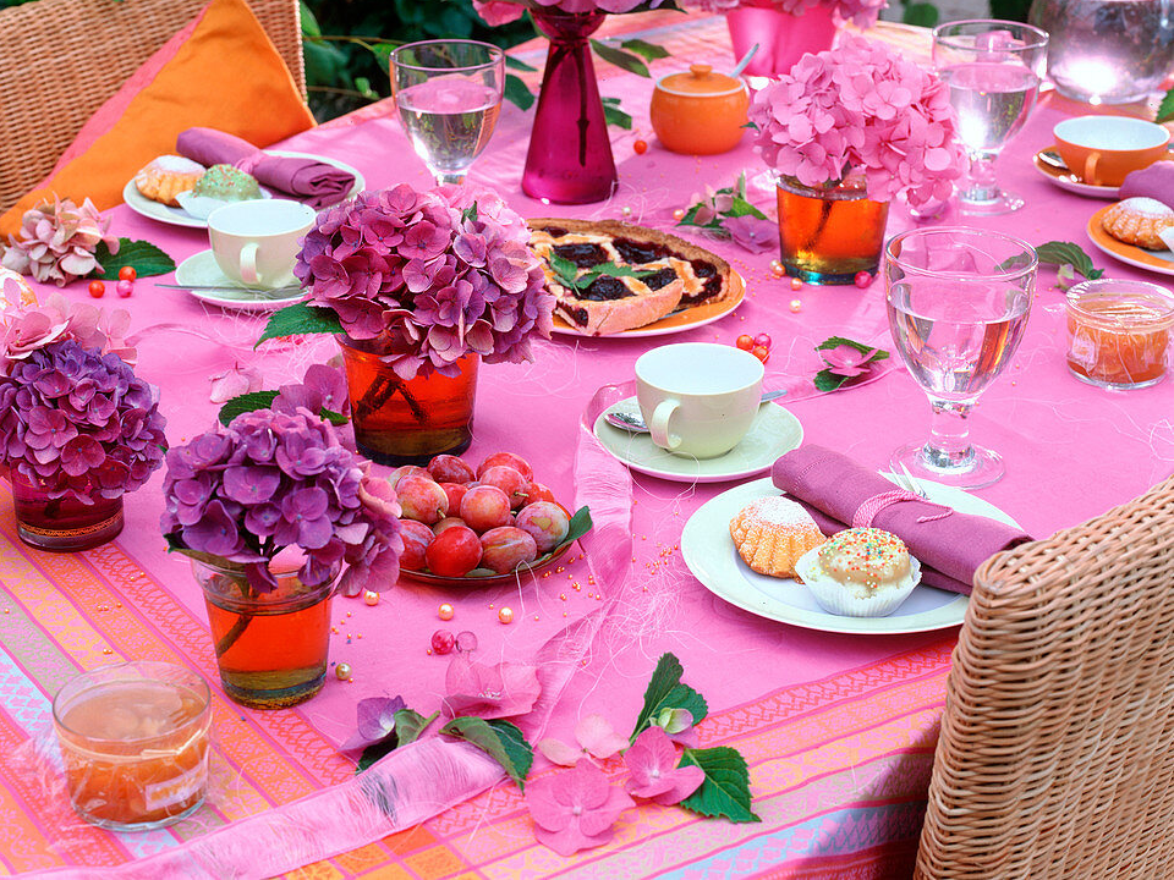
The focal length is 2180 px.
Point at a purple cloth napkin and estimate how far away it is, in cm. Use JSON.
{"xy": [901, 517], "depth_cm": 133.4}
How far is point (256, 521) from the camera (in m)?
1.186
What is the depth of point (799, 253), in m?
1.779
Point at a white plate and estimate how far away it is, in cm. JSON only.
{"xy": [793, 594], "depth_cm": 131.8}
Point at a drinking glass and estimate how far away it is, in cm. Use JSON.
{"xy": [955, 336], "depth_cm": 141.4}
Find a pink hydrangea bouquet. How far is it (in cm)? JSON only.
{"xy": [426, 278], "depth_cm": 141.4}
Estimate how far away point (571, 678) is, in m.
1.268
